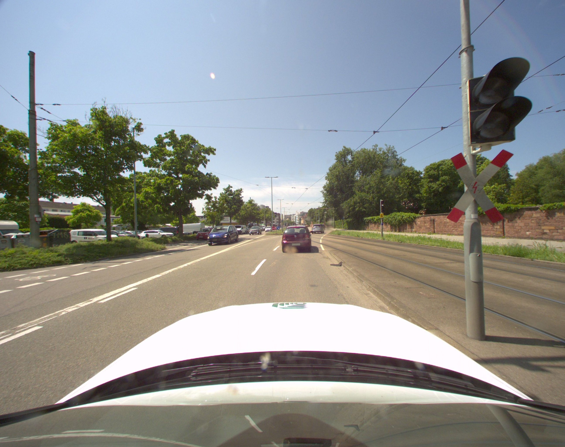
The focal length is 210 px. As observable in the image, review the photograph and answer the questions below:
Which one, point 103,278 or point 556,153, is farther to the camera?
point 556,153

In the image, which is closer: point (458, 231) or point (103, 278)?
point (103, 278)

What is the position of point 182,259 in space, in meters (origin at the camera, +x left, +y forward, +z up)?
(4.98, 10.15, -1.78)

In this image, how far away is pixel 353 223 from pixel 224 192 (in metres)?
29.3

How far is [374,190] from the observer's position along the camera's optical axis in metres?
40.2

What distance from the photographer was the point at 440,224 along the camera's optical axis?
20539 millimetres

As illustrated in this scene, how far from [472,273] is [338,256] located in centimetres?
445

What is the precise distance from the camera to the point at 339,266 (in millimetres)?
7549

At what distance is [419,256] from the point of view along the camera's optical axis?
8785mm

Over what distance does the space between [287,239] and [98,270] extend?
25.6 feet

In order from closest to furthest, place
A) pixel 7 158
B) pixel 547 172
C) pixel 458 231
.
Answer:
pixel 7 158, pixel 458 231, pixel 547 172

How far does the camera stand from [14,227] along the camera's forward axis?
2439 centimetres

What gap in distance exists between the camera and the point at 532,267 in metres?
6.29

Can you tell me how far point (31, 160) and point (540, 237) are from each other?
28.2 m

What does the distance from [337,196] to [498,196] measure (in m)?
42.8

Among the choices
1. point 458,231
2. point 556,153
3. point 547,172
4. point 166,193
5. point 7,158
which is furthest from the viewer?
point 556,153

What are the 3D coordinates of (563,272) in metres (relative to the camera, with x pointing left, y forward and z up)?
(-7.23, 5.51, -1.30)

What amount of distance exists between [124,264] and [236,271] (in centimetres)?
599

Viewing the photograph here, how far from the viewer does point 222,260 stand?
373 inches

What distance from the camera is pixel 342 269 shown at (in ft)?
22.7

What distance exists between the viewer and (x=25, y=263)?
9484mm

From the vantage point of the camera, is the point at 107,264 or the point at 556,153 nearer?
the point at 107,264

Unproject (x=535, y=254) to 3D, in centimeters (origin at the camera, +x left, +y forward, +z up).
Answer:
(-882, 750, -112)
